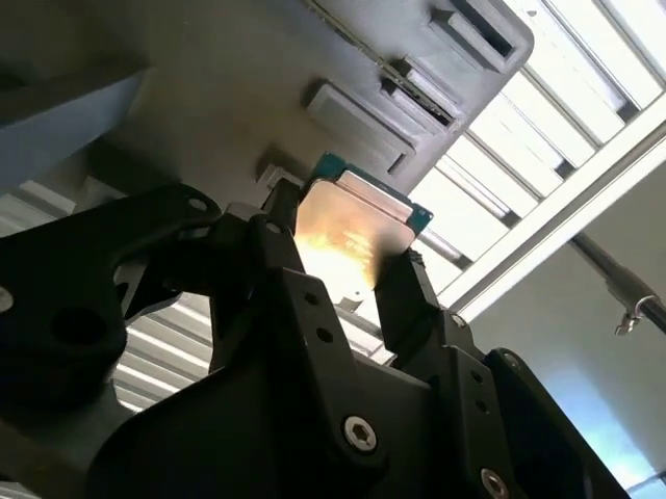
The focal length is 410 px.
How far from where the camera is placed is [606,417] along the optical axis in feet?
5.51

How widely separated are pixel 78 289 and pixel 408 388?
0.07 meters

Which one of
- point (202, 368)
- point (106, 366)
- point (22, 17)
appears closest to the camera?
point (106, 366)

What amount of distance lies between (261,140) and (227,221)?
0.11 meters

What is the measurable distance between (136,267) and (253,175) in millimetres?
141

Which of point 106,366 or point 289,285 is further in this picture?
point 289,285

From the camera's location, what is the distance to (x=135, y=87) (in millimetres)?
190

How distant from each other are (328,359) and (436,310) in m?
0.06

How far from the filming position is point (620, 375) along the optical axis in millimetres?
1530

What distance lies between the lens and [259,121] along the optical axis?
0.680 ft

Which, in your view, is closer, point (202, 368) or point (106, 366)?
point (106, 366)

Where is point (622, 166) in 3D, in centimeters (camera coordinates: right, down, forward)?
(16.6, -4.7, 23.3)

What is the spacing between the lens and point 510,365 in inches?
4.20

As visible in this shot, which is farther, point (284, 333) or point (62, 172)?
point (62, 172)

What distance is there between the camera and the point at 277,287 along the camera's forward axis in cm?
8.6

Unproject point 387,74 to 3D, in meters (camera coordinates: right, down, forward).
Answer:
(0.027, -0.084, 0.197)

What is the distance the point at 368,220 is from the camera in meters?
0.14

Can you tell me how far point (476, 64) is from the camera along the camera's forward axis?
194mm

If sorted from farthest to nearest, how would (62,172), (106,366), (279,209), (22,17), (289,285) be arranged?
(62,172) > (22,17) > (279,209) > (289,285) > (106,366)

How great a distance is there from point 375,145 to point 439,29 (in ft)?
0.19

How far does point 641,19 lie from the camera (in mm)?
196

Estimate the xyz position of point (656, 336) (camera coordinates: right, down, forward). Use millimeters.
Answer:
(1126, 305, 1416)

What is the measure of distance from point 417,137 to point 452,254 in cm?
8.6
